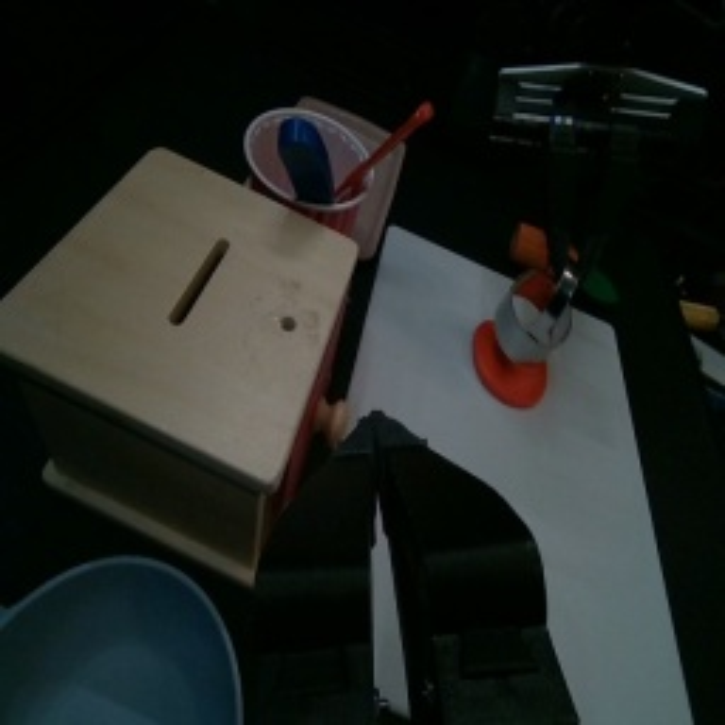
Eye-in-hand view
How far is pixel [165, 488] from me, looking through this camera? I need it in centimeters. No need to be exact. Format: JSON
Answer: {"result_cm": 24}
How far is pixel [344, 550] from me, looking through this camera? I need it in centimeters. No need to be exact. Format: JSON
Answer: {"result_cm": 8}
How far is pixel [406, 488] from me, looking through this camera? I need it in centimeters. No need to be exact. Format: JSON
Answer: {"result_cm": 10}
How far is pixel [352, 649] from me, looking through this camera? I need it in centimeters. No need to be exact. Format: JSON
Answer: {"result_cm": 7}
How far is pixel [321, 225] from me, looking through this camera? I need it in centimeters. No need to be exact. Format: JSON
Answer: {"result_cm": 29}
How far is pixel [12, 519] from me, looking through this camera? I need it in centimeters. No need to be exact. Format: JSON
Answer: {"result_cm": 26}
